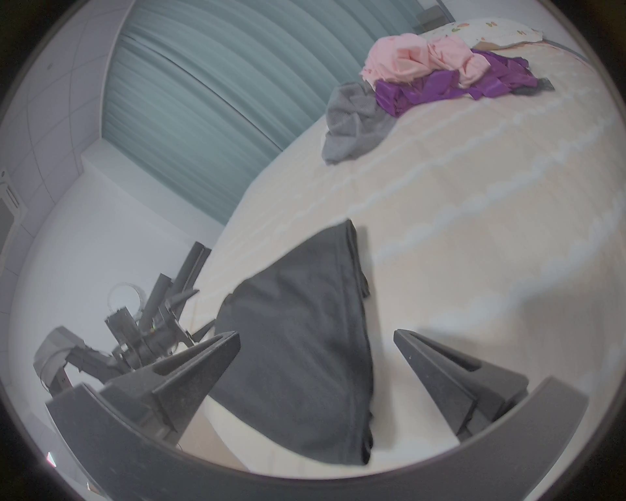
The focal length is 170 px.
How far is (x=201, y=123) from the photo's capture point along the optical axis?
1.23 meters

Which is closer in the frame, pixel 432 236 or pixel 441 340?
pixel 441 340

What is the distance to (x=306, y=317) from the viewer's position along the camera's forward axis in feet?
0.49

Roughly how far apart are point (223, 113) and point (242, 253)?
1.57 meters

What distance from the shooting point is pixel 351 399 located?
9.1 cm

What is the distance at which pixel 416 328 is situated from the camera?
3.87 inches

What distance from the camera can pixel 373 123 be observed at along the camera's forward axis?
0.25 metres

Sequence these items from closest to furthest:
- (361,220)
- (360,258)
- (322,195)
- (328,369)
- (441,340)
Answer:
1. (441,340)
2. (328,369)
3. (360,258)
4. (361,220)
5. (322,195)

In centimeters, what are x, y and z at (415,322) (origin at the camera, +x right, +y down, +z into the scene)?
(7.1, 4.9, 10.1)

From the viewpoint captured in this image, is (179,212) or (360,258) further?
(179,212)

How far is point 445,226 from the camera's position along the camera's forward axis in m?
0.12

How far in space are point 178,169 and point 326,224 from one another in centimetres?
245.0

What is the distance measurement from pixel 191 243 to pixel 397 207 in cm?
276.3

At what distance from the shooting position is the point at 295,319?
0.503 ft

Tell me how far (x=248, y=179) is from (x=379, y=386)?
6.735ft

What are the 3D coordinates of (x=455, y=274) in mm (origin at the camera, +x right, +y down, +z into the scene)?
(99, 16, 96)

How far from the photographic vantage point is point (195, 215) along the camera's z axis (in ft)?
7.17

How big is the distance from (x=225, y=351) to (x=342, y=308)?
0.09 m

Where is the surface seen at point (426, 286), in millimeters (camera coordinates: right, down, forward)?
(83, 26, 108)

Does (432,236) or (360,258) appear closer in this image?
(432,236)

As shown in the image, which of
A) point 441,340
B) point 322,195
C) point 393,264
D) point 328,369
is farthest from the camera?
point 322,195

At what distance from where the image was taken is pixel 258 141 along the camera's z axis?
1395 mm

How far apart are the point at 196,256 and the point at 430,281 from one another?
2.67m
